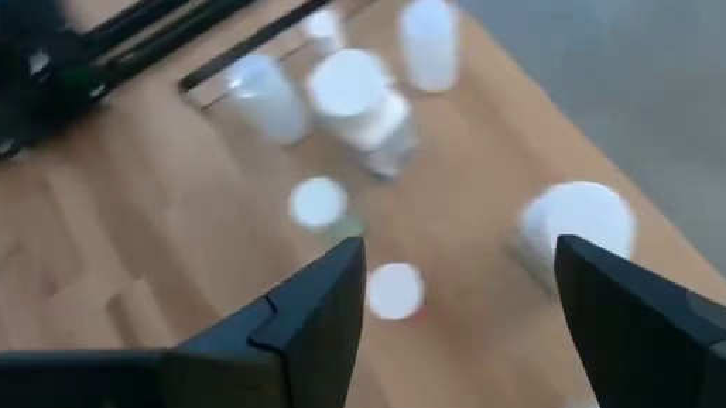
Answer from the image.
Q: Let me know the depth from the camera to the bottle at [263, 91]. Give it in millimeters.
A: 264mm
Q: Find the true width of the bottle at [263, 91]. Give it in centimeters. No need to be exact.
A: 3cm
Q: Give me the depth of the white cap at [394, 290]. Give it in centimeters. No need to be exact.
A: 22cm
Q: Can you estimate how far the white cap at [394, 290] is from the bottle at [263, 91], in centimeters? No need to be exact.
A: 14cm
